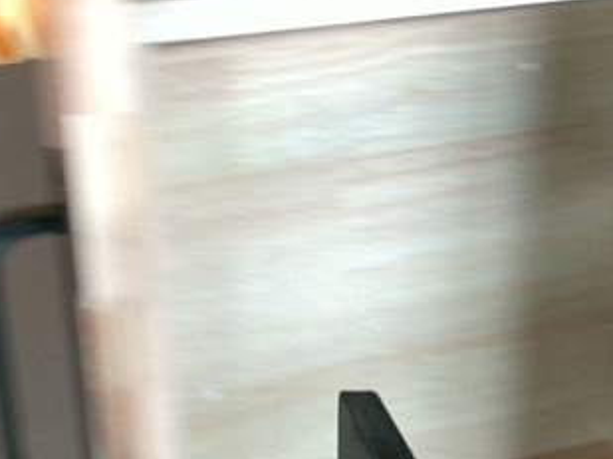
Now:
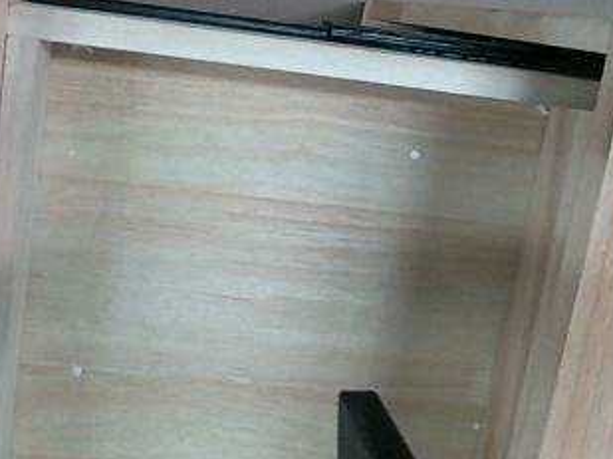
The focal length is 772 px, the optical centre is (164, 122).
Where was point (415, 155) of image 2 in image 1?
[527, 67]
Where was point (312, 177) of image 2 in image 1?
[427, 118]
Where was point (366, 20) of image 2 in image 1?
out of view
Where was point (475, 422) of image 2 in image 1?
out of view
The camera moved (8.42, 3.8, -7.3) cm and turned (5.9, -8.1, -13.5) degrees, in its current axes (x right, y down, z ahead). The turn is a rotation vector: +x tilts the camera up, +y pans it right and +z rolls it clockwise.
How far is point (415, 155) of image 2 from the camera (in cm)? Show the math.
Match in image 1: (527, 67)
Lens distortion: small
Corrected for the turn = (527, 67) rotated by (-5.9, 8.1, 13.5) degrees = (665, 252)
Parallax in x = 665 − 415 = 250 px
Pixels from centre = 665 − 164 = 501 px
Depth = (focal length × move right − pixels from centre × move ahead) / parallax = (772 × 8.42 − 501 × (-7.3)) / 250 = (6500.24 − (-3657.3)) / 250 = 10157.54 / 250 = 40.6 cm
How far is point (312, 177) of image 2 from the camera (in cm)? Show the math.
Match in image 1: (427, 118)
Lens distortion: small
Corrected for the turn = (427, 118) rotated by (-5.9, 8.1, 13.5) degrees = (541, 279)
Parallax in x = 541 − 312 = 229 px
Pixels from centre = 541 − 164 = 377 px
Depth = (focal length × move right − pixels from centre × move ahead) / parallax = (772 × 8.42 − 377 × (-7.3)) / 229 = (6500.24 − (-2752.1)) / 229 = 9252.34 / 229 = 40.4 cm
